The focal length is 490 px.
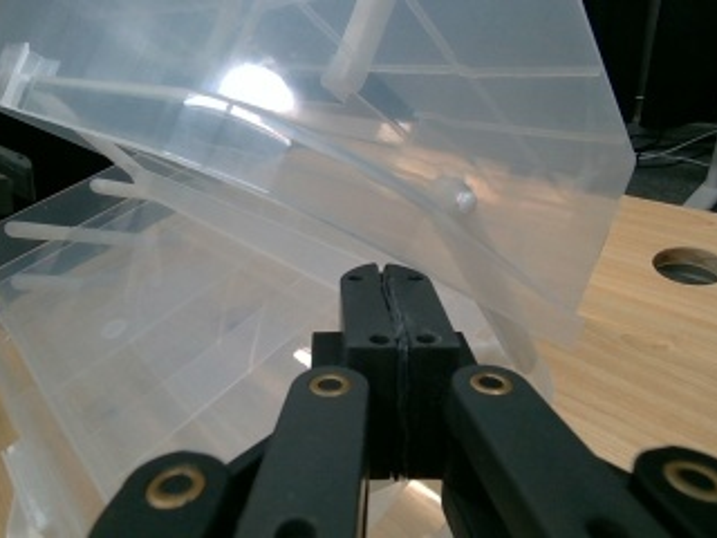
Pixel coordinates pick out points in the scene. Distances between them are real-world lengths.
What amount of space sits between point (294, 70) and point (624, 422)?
29.3 centimetres

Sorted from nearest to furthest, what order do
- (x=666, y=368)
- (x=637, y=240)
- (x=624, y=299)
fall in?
1. (x=666, y=368)
2. (x=624, y=299)
3. (x=637, y=240)

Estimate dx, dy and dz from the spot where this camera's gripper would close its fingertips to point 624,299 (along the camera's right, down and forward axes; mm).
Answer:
(196, 14, 262)

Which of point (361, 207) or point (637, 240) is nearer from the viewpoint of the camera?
point (361, 207)

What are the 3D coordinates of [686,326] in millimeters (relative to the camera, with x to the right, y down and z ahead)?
(227, 40, 343)

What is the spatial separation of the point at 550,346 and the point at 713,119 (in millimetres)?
1937

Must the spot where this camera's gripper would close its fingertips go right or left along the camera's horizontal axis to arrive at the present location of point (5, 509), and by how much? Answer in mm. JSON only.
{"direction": "left", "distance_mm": 247}

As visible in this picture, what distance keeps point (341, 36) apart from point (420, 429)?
7.3cm

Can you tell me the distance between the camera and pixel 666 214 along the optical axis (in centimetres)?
44.7

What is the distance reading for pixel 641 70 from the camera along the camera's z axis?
6.051ft

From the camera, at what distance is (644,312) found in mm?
360

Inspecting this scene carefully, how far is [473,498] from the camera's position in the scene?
69 mm

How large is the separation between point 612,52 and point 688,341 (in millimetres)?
1910

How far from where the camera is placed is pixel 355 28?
0.303 feet

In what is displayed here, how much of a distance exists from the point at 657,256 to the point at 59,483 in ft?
1.446

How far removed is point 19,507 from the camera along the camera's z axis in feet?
0.802

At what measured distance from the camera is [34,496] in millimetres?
206

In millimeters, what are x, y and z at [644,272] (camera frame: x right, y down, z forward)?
(226, 3, 392)

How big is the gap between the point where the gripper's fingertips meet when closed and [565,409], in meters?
0.245

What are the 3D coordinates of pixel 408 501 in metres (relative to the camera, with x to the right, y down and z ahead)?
(0.029, 0.132, 0.277)

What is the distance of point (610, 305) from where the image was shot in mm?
371

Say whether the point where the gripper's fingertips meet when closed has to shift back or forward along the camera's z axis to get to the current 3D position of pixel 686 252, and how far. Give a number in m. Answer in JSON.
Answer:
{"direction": "forward", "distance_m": 0.293}

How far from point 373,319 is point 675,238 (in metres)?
0.424

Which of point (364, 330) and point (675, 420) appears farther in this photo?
point (675, 420)

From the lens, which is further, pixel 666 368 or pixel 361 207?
pixel 666 368

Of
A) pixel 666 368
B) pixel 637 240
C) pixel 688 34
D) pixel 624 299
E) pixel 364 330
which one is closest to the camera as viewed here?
pixel 364 330

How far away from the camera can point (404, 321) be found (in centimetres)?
8.6
